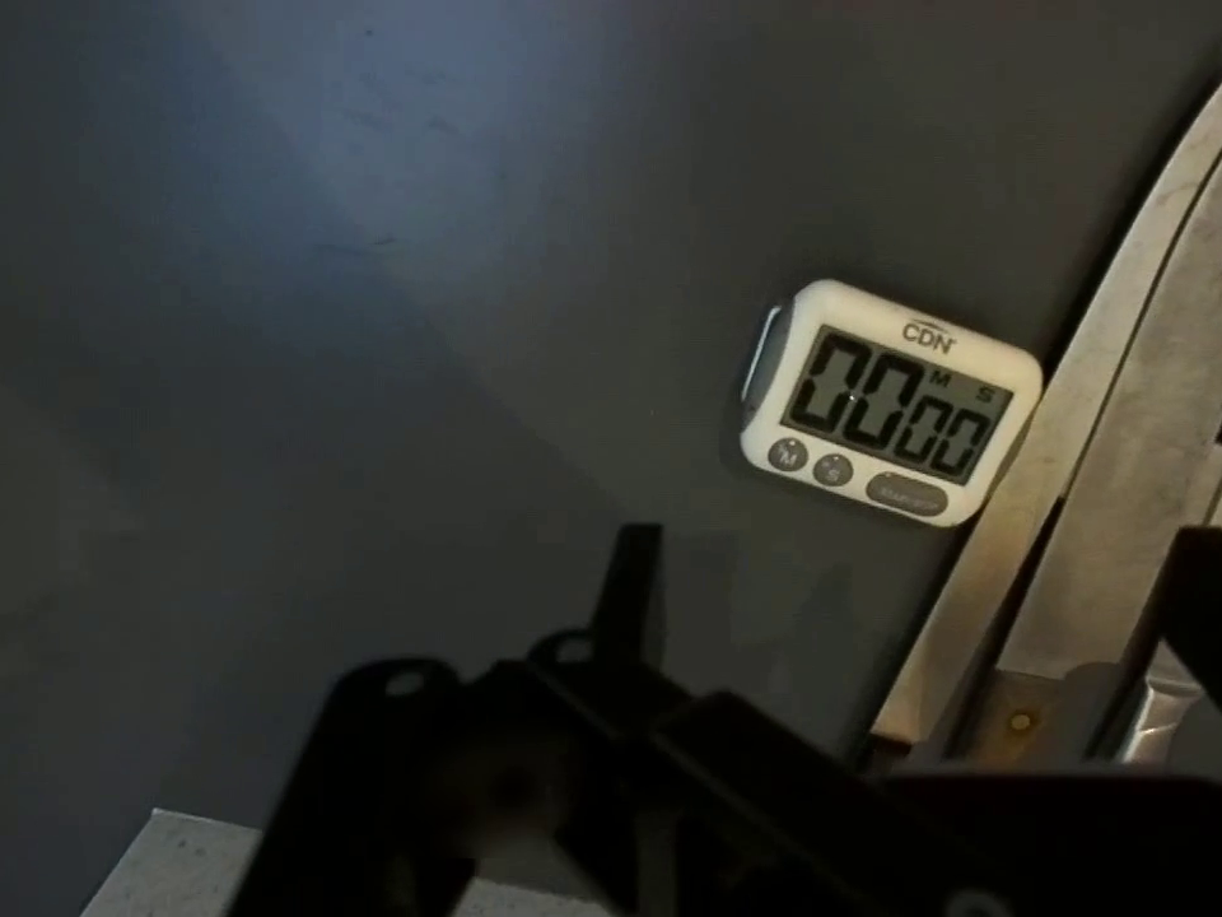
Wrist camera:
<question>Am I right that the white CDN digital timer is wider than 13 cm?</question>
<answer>No.</answer>
